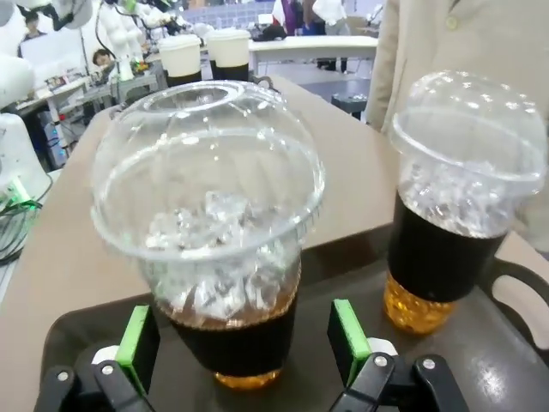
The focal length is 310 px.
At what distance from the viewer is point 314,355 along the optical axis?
0.674 feet

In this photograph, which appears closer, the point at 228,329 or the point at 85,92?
the point at 228,329

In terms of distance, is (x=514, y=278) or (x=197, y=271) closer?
(x=197, y=271)

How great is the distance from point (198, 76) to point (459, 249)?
643 millimetres

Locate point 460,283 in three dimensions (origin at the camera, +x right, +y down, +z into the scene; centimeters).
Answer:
(11.0, 4.2, 15.9)

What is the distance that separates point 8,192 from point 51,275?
0.61 meters

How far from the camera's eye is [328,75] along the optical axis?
4.70 meters

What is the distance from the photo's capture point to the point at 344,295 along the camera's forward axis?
247 mm

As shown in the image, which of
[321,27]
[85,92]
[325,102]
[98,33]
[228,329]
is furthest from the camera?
[321,27]

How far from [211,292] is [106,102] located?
8.869 ft

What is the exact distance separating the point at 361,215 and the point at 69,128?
114.26 inches

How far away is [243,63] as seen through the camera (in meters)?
0.73

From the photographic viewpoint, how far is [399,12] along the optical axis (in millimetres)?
429

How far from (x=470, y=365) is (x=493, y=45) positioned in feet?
1.27

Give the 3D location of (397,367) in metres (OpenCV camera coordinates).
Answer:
(0.039, 0.049, 0.086)

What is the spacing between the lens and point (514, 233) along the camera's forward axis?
0.29 metres

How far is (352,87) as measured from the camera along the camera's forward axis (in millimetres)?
4052

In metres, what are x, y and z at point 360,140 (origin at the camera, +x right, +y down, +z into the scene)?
(0.143, -0.121, 0.497)

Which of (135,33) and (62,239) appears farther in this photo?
(135,33)

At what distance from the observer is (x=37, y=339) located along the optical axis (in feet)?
0.70

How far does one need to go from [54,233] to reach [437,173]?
1.427 feet

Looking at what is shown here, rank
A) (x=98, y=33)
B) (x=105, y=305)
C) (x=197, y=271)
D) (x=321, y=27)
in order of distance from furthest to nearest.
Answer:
(x=321, y=27), (x=98, y=33), (x=105, y=305), (x=197, y=271)

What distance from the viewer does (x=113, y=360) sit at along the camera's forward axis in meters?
0.08
